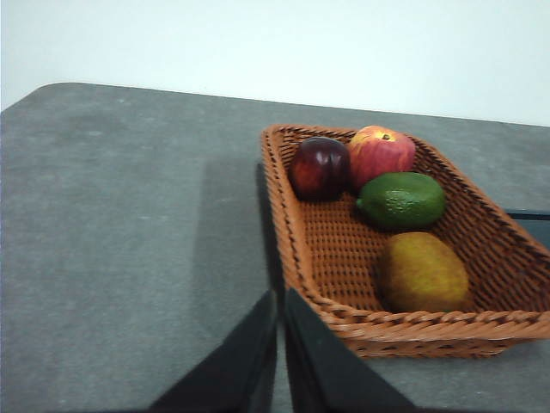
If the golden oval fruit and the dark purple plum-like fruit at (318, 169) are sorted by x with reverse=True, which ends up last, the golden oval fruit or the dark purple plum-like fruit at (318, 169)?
The dark purple plum-like fruit
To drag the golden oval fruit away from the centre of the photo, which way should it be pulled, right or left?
Right
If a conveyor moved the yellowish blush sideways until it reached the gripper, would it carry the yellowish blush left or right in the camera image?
Left
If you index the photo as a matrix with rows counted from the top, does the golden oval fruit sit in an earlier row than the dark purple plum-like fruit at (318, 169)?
No
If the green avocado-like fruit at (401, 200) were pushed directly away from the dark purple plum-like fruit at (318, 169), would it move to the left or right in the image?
Right
